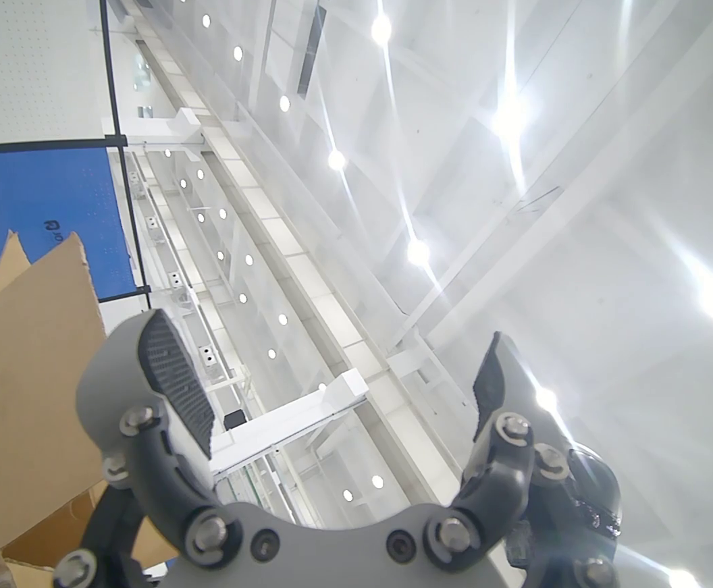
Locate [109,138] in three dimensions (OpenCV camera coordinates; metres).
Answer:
(-1.529, -0.971, 1.903)

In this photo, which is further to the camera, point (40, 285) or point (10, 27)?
point (10, 27)

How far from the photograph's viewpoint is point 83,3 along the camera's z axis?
4.849 feet

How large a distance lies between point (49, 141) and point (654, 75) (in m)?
3.71

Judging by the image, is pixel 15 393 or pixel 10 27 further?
pixel 10 27

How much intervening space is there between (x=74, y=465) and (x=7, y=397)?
0.330 ft

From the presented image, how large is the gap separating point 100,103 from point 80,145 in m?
0.28

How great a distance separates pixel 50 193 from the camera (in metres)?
1.92

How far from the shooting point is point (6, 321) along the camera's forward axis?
0.25m

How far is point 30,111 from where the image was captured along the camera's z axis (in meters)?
1.64

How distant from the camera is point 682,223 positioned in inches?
80.92

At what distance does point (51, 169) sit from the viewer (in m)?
1.85

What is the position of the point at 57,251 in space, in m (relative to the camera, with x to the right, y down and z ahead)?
(-0.275, -0.040, 0.271)

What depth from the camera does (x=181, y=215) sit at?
7098 mm

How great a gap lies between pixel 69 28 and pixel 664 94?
3.35 meters

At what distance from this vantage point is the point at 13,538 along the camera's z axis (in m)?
0.16

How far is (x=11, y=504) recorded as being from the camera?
0.566 ft

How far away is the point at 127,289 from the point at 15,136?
53.85 inches

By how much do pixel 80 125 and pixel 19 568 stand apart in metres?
2.50

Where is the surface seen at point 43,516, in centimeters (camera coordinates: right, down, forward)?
(-19.4, 13.7, 16.5)
